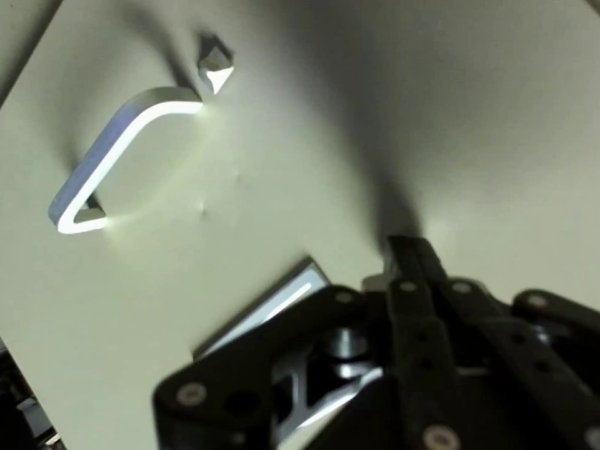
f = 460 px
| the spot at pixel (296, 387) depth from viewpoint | 10.3 centimetres. |
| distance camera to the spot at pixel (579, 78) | 14.5 centimetres. |
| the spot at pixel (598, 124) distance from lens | 14.6 centimetres. |
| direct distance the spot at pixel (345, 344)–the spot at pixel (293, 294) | 9.4 centimetres. |
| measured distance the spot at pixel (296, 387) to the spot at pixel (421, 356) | 3.0 centimetres. |
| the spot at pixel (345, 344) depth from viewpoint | 11.9 centimetres. |
